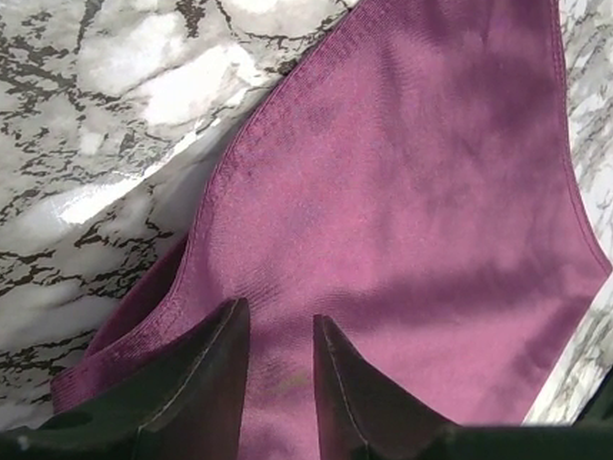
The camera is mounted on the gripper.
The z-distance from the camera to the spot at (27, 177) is 4.2 inches.
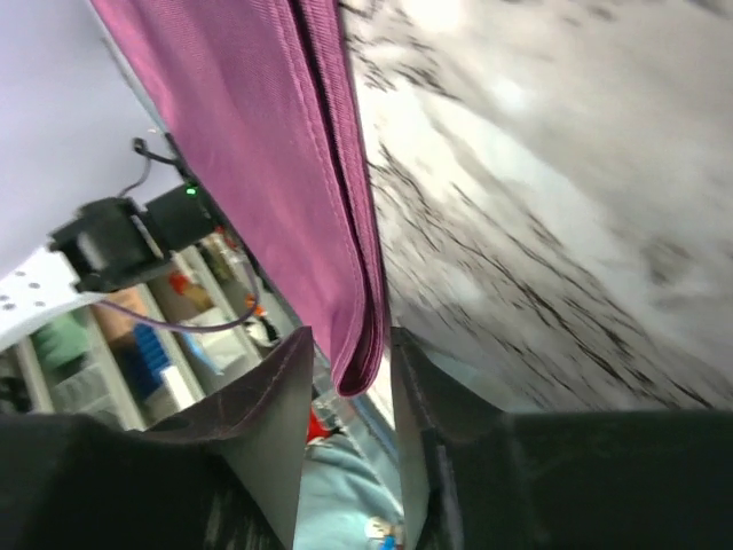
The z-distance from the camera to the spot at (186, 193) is 18.8 inches.
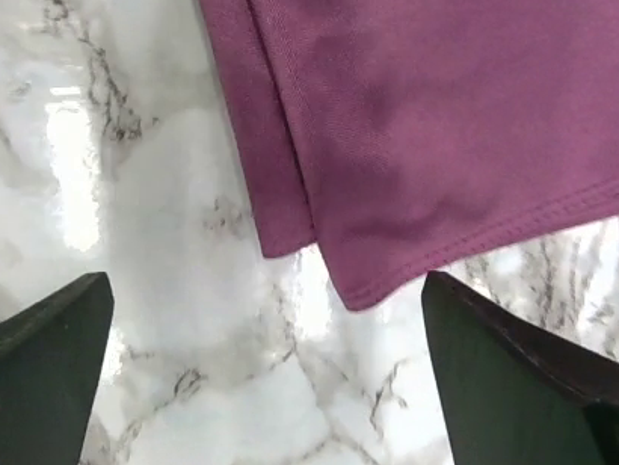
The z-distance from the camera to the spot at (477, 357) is 4.3 inches.
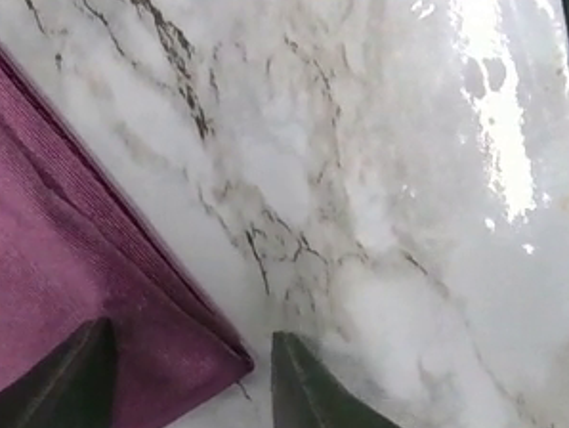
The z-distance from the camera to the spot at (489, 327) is 5.9 inches.
